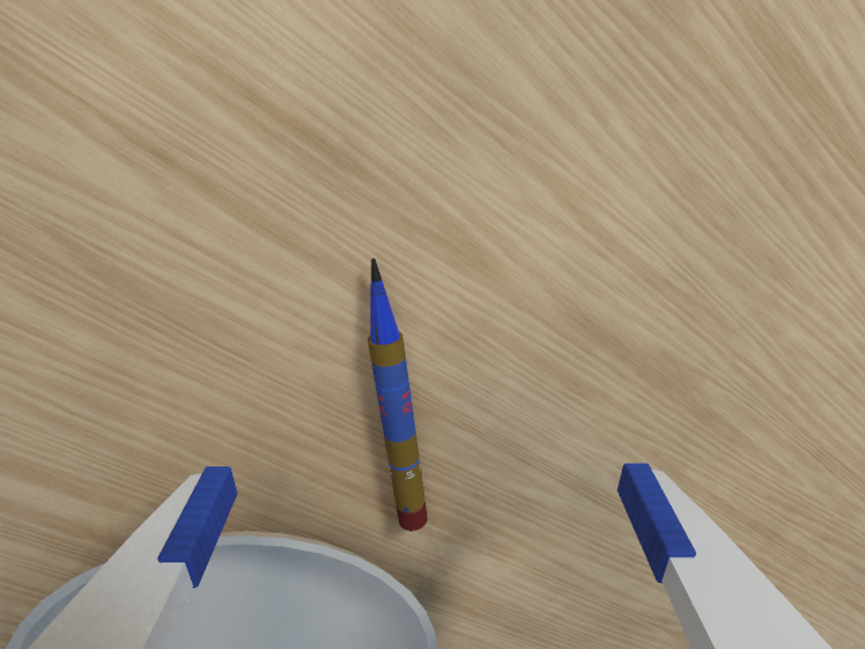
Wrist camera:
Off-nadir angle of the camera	27 deg
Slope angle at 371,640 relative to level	30 deg
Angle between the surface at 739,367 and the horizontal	0 deg
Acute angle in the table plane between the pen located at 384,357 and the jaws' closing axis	84 deg
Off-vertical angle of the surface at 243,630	90 deg
